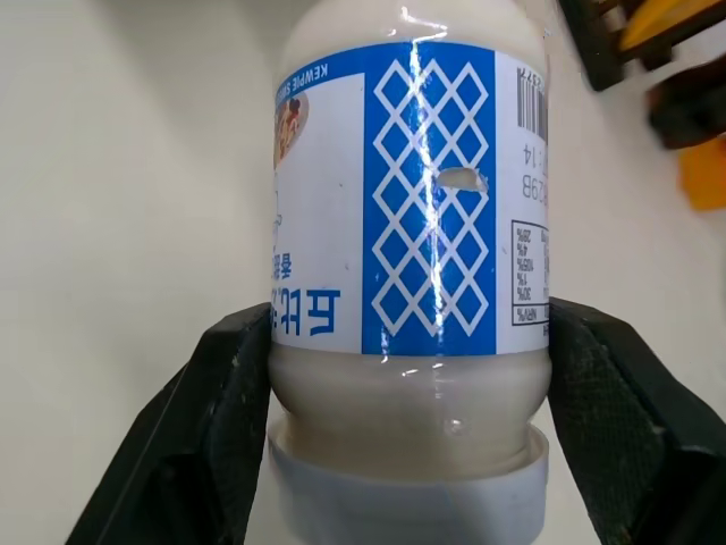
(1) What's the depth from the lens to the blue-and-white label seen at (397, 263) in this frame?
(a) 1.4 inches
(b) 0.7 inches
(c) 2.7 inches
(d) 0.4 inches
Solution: (c) 2.7 inches
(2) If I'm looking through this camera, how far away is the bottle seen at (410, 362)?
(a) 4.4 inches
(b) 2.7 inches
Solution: (b) 2.7 inches
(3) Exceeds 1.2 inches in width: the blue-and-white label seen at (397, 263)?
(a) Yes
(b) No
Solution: (a) Yes
